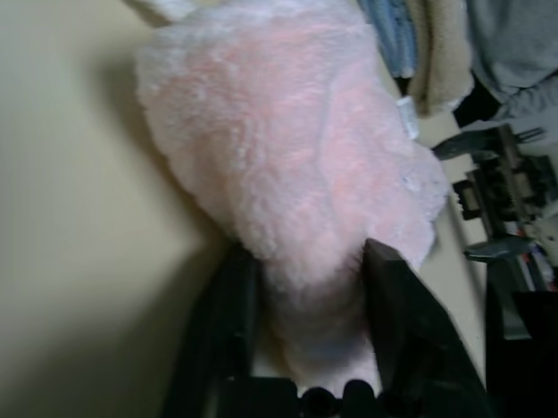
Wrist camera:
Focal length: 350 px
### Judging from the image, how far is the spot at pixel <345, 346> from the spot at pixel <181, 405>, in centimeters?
Roughly 6 centimeters.

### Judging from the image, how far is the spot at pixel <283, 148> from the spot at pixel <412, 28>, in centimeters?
Roughly 32 centimeters.

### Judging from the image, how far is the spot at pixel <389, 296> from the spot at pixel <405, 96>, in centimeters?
Roughly 35 centimeters.

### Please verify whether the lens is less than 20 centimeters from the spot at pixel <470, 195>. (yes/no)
No.

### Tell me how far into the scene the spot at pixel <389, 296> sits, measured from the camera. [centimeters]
Roughly 9 centimeters.

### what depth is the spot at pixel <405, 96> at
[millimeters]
Roughly 381 millimeters.

